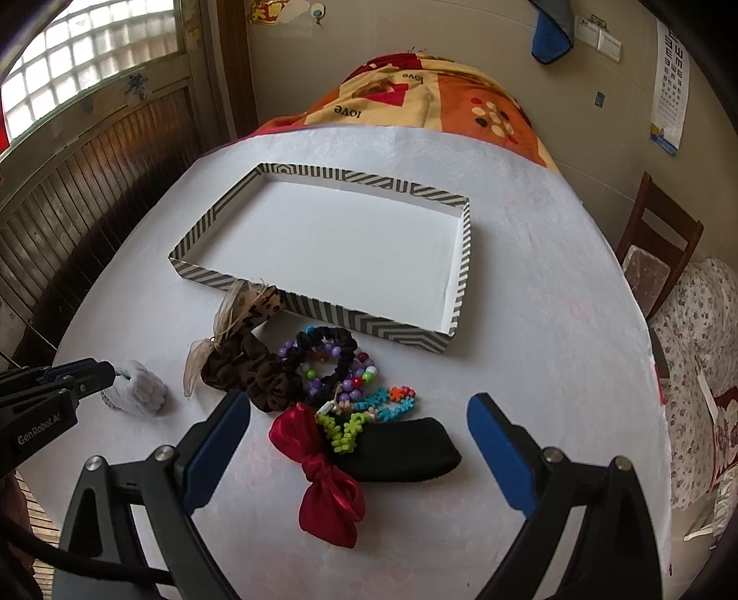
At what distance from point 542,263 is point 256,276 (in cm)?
38.4

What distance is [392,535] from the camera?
16.7 centimetres

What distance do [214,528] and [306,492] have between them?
3.72 inches

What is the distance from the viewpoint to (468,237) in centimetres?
30.0

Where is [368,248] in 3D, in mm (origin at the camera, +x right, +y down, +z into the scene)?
(14, -81, 334)

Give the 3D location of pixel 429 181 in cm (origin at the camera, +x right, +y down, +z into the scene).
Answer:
(11.4, -21.0, 39.9)

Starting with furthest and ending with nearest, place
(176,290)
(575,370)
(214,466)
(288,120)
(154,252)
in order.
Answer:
(288,120), (154,252), (176,290), (575,370), (214,466)

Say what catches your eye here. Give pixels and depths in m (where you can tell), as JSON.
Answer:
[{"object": "striped shallow box", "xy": [323, 316], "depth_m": 0.266}, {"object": "wooden chair", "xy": [655, 249]}, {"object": "orange blanket", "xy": [415, 97], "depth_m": 0.448}, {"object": "black band", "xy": [406, 455]}, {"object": "fluffy pale blue band", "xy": [141, 388]}, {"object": "gauze bow", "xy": [201, 359], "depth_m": 0.215}]

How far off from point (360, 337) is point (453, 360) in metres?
0.092

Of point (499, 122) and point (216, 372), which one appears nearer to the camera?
point (216, 372)

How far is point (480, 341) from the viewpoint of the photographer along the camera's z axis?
266 millimetres

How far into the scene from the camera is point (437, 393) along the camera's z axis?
0.236 meters

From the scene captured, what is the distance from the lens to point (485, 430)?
9.2cm

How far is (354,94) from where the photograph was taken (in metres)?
0.473

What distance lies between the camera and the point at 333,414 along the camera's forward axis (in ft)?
0.670

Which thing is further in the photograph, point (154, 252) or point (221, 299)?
point (154, 252)

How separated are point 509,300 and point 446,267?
0.280 ft

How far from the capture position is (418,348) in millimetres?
260
